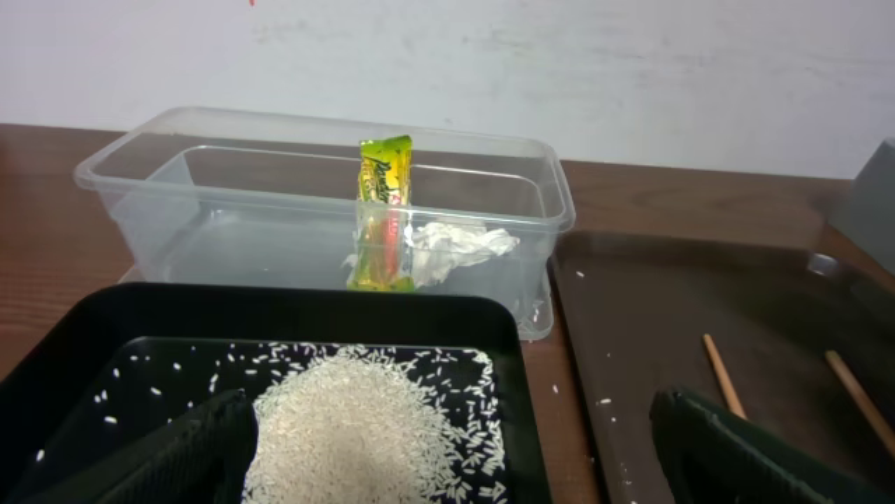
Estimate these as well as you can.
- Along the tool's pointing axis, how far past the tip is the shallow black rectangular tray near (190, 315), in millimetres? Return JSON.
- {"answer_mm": 181}
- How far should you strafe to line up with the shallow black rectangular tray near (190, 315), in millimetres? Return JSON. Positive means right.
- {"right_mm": -173}
